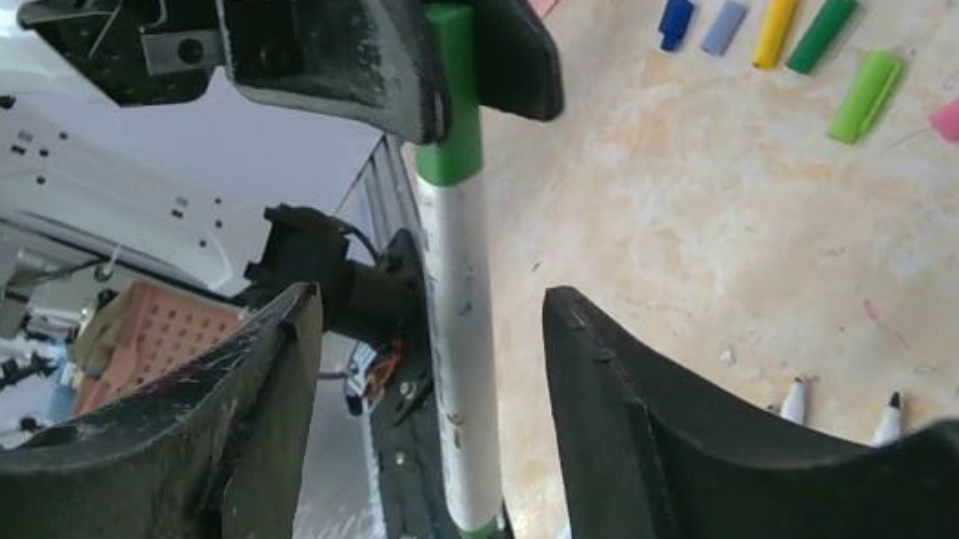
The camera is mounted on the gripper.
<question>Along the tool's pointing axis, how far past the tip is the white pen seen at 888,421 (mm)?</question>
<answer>18</answer>
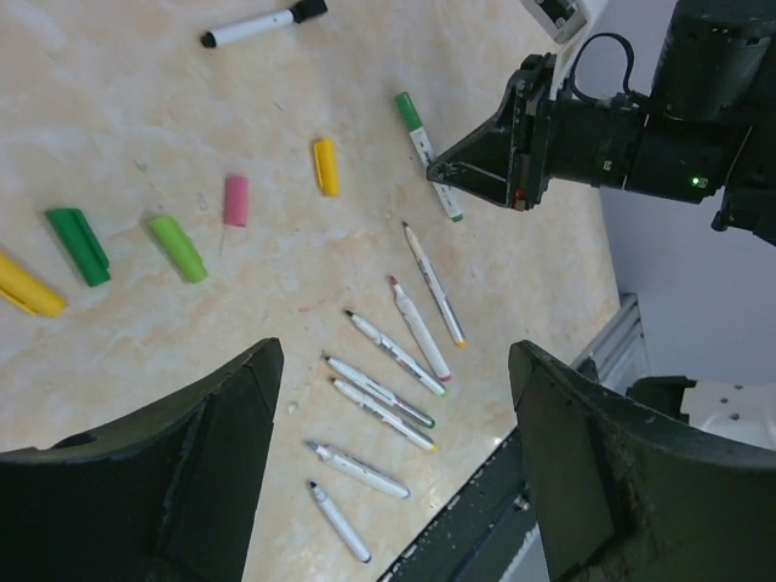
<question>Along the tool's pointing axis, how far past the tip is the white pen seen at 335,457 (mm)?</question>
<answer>45</answer>
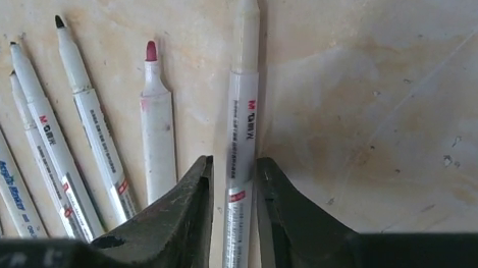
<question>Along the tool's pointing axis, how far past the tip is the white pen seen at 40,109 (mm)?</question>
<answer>47</answer>
